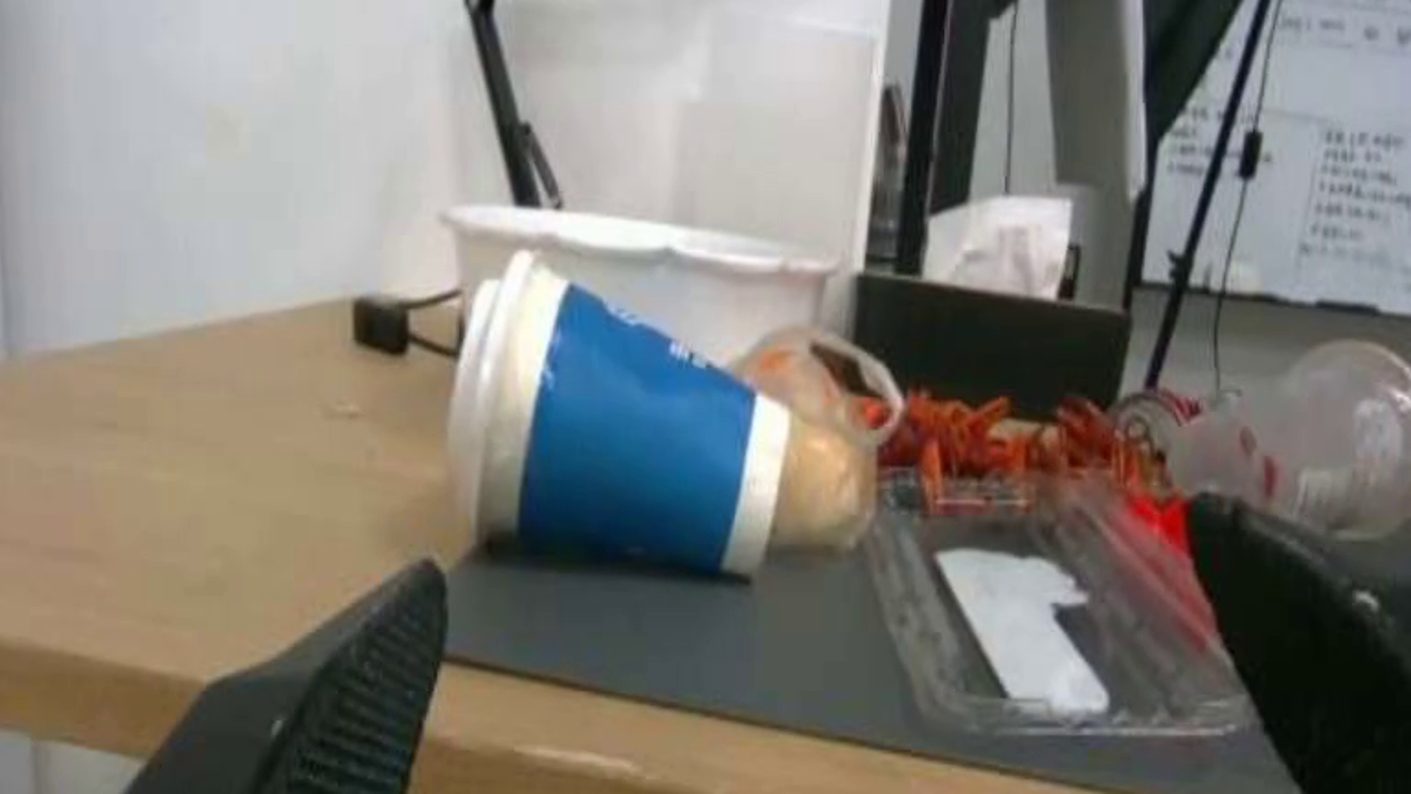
The longest visible dimension of the blue paper cup at (603, 440) is 122 millimeters.
